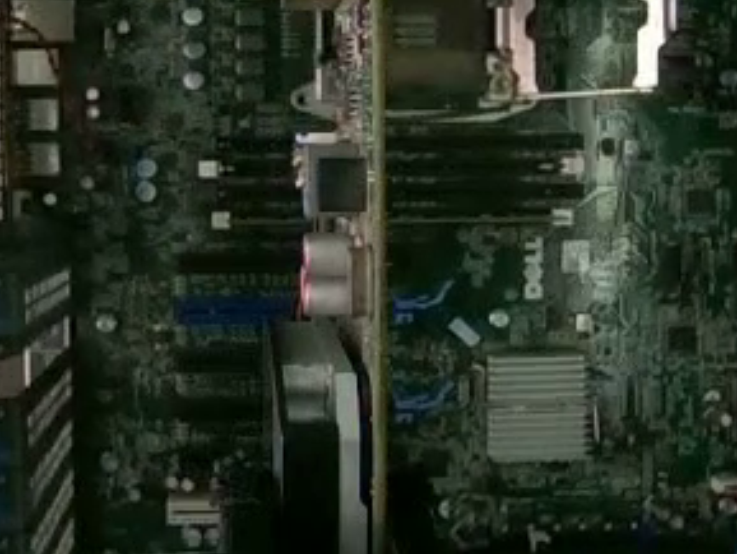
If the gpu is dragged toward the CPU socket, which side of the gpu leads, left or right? right
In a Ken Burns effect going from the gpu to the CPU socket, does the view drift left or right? right
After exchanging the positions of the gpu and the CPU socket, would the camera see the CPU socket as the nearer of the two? yes
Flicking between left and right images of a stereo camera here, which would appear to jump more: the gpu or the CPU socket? the gpu
